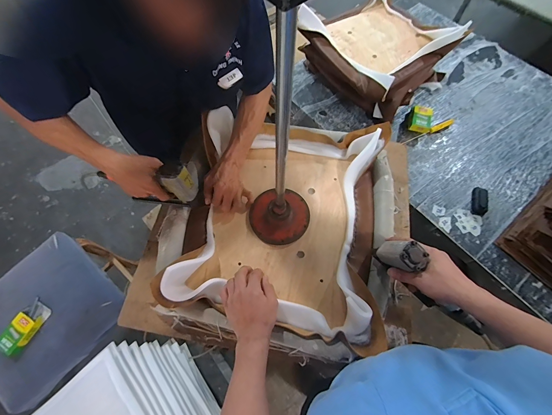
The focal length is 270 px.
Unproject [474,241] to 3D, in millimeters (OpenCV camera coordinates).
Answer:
(719, 123, 977)

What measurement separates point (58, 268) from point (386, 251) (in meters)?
1.11

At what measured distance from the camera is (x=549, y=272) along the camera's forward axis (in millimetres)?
883

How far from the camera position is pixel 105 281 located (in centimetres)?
103.3

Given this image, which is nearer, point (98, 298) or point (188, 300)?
point (188, 300)

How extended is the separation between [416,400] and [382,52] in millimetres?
1207

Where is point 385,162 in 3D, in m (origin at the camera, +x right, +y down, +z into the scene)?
(0.287, -0.118, 0.710)

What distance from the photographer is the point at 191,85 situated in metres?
0.62

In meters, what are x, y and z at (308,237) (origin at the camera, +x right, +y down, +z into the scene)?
(0.079, 0.072, 0.648)

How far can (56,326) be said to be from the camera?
935 mm

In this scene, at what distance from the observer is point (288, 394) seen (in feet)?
3.90

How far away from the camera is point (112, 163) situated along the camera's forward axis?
1.791ft

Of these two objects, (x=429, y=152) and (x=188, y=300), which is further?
(x=429, y=152)

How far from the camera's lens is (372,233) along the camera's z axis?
644 mm

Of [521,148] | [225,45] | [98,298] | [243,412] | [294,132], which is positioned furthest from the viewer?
[521,148]

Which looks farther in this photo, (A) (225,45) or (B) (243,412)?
(A) (225,45)

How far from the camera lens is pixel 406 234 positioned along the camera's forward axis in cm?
69.3

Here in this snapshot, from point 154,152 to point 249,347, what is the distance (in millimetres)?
543

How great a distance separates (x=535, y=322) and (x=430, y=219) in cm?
69.1

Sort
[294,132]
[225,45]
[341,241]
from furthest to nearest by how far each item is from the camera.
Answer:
1. [294,132]
2. [341,241]
3. [225,45]

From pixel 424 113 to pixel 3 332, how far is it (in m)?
1.74

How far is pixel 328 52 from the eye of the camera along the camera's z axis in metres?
1.12

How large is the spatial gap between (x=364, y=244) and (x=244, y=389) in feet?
1.26
